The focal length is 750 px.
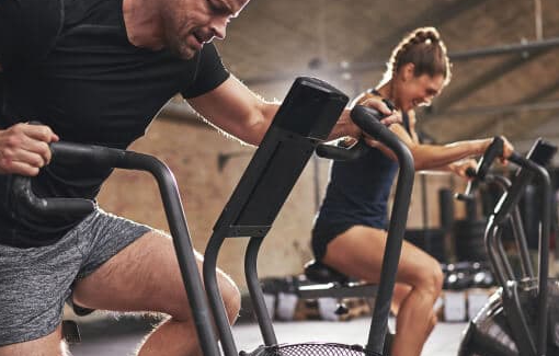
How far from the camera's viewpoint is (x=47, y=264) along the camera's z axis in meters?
1.58

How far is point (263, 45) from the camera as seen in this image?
32.0ft

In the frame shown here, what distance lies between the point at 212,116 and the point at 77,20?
46 centimetres

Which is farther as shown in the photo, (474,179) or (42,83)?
(474,179)

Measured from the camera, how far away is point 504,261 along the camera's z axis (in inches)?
104

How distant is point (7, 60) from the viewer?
4.80 ft

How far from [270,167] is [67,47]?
1.73ft

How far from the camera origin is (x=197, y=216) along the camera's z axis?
10333 millimetres

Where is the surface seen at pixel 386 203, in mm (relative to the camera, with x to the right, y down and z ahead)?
(406, 96, 2841)

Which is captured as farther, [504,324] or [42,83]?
[504,324]

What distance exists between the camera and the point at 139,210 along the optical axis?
9368 millimetres

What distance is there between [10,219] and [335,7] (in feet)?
27.1

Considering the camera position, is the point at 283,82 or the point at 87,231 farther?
the point at 283,82

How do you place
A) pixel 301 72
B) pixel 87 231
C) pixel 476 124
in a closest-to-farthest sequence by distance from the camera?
pixel 87 231, pixel 301 72, pixel 476 124

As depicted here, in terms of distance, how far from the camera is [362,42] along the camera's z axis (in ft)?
34.5

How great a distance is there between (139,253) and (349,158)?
0.53 metres

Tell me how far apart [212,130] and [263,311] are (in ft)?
31.6

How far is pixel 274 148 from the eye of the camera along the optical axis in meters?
1.27

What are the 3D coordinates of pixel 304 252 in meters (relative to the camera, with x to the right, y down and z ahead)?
(0.41, 1.25, 12.56)

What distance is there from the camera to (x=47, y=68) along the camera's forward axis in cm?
152

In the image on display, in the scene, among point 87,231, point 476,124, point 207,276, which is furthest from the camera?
point 476,124

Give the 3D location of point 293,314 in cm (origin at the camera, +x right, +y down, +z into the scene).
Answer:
(15, 149, 815)

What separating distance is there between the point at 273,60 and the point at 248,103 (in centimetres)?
848
